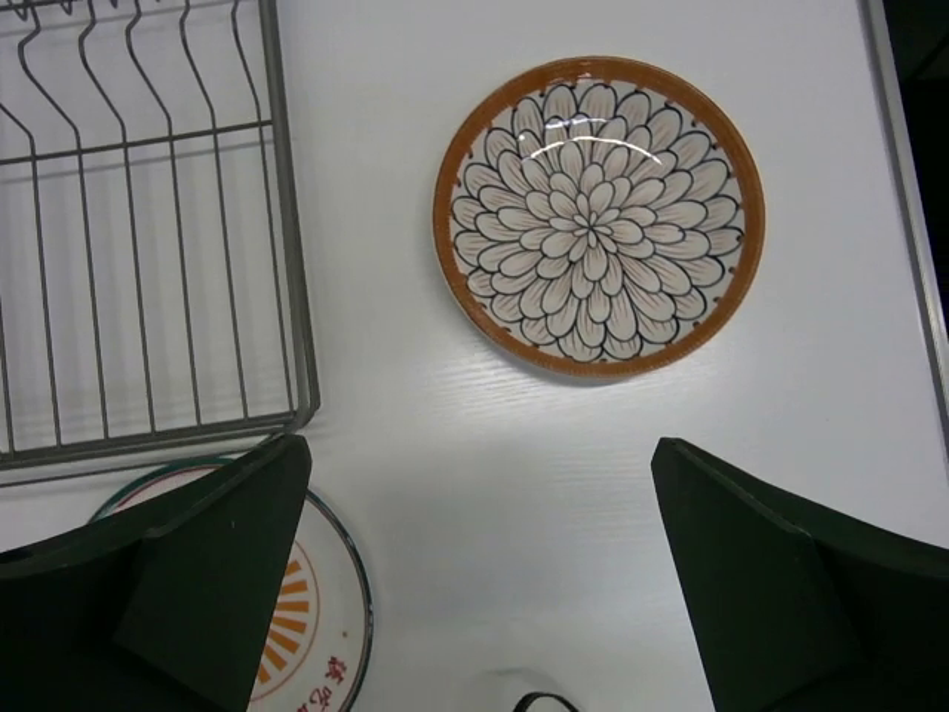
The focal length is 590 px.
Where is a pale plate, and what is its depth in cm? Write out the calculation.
Position in the image: (601, 203)
Edge pixels: (435, 217), (762, 217)
Apparent size = 762 - 435 = 327 px
Real size ≈ 20.4 cm
Distance = focal length × real size / apparent size = 590 × 20.4 / 327 = 36.8 cm
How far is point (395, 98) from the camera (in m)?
0.402
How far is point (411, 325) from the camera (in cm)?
38.7
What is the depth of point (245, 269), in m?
0.391
